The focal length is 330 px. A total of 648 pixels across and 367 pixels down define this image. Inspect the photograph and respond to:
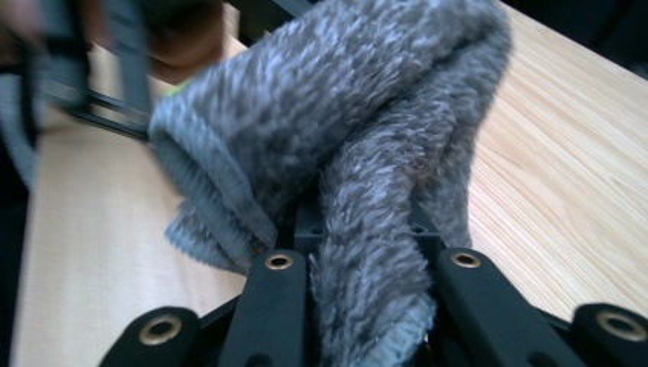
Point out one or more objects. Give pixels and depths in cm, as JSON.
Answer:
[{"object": "grey cloth", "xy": [358, 153], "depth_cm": 8.3}]

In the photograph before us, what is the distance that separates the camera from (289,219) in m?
0.094

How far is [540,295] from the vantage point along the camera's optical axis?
204 mm

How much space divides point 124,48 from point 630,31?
4.808 feet

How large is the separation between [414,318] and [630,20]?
1.422 m

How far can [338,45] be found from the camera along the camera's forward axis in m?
0.081

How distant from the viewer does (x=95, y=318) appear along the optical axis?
18.0 cm

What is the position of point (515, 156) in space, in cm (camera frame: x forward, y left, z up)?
(28.4, -16.5, 2.3)

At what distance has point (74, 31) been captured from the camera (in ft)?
0.343

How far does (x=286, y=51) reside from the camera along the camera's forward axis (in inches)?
3.17

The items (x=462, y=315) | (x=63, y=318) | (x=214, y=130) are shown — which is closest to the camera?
(x=462, y=315)

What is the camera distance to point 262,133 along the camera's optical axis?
0.262 feet

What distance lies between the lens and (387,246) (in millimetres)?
71

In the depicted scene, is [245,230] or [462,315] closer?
[462,315]

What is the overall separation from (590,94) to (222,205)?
42.2cm

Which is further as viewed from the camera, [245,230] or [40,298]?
[40,298]

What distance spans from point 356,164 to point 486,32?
5.5 centimetres

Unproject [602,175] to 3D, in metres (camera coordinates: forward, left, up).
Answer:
(0.275, -0.234, 0.007)
